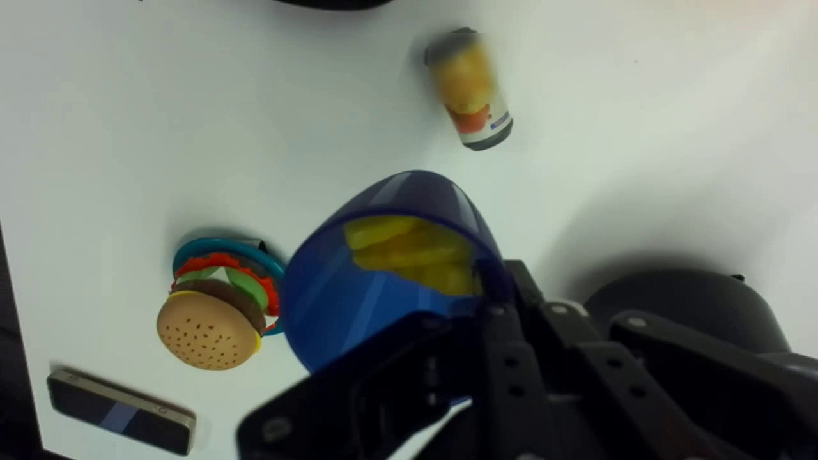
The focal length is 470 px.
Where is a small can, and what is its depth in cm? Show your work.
Position in the image: (455, 58)
Endpoints: (446, 34), (493, 146)
Span in pixels = sqrt((493 - 446)^2 + (146 - 34)^2) = 121 px
True span ≈ 5.7 cm
Depth = focal length * true span / span in pixels = 470 * 5.7 / 121 = 22.1 cm
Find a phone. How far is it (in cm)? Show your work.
Position in the image: (100, 404)
Endpoints: (48, 386), (192, 437)
Span in pixels = sqrt((192 - 48)^2 + (437 - 386)^2) = 153 px
True span ≈ 14.6 cm
Depth = focal length * true span / span in pixels = 470 * 14.6 / 153 = 44.8 cm
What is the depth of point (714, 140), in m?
0.239
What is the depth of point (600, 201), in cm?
26.8
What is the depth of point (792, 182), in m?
0.246
